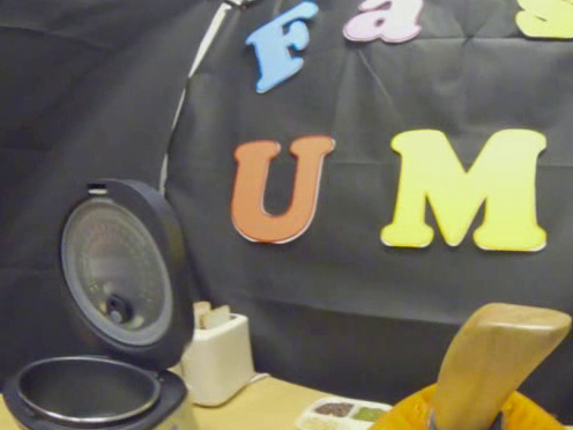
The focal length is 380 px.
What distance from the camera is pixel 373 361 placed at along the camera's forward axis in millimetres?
742

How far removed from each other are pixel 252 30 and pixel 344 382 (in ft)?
4.055

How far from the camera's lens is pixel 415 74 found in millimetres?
824

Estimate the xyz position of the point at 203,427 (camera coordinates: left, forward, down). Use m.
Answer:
(0.191, 0.544, 0.386)

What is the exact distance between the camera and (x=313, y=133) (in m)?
0.943

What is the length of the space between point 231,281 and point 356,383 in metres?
0.432

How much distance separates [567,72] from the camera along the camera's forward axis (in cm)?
61.3

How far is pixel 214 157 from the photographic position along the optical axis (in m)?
1.096

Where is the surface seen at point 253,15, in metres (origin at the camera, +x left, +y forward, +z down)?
(0.215, 1.198, -0.800)

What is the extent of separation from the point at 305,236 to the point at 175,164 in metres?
0.539

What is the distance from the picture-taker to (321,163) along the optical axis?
2.980 feet

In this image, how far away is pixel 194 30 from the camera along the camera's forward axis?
1.194 meters

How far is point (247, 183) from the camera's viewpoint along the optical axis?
1019mm

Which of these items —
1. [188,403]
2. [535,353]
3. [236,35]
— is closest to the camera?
[535,353]

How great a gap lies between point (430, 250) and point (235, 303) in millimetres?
535

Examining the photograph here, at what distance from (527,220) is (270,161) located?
0.659m

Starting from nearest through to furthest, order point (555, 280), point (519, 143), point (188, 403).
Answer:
point (188, 403) < point (555, 280) < point (519, 143)

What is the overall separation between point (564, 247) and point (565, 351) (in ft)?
0.789

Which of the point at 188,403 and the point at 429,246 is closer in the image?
the point at 188,403

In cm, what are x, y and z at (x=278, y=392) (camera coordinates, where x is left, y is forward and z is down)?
(5.0, 71.1, 40.7)

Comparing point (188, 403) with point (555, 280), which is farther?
point (555, 280)

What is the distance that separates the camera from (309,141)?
0.943m

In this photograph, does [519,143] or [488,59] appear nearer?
[519,143]
